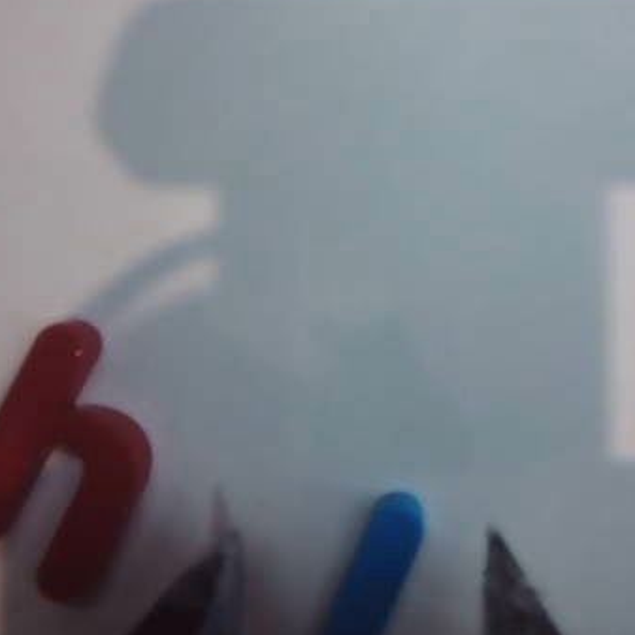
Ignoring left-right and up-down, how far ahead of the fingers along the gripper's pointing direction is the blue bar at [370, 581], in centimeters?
0.6 cm
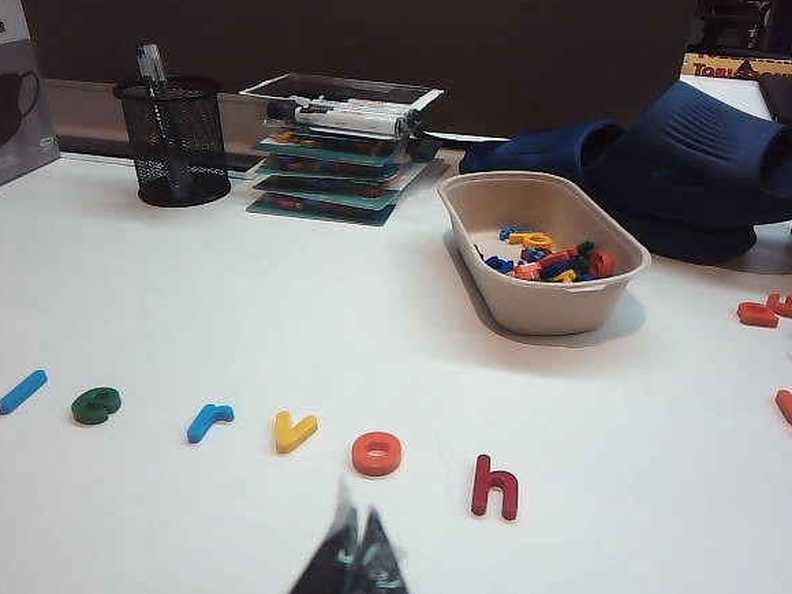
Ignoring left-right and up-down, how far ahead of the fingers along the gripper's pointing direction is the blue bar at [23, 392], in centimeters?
19.1 cm
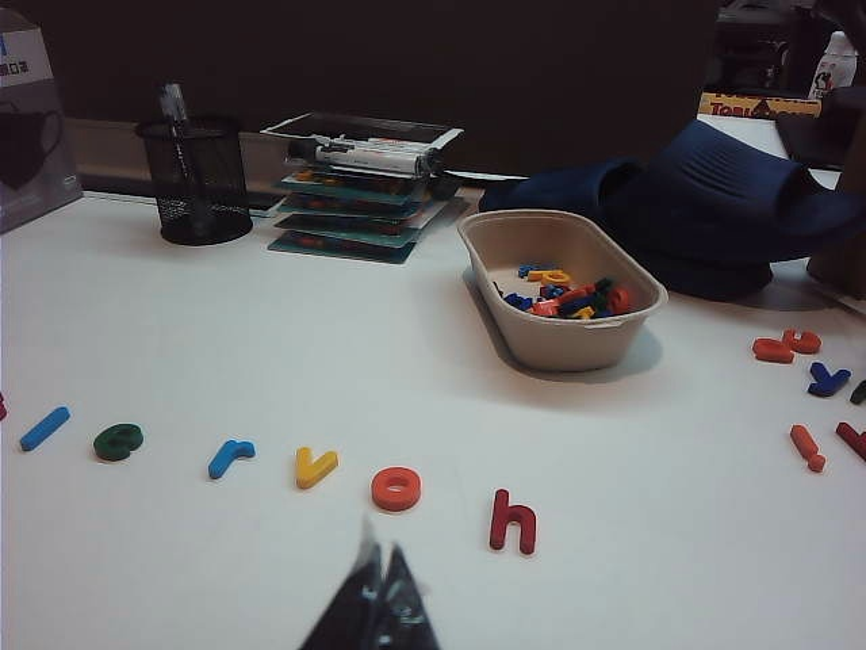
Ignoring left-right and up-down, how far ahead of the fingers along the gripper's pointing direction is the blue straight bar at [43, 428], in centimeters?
19.0 cm
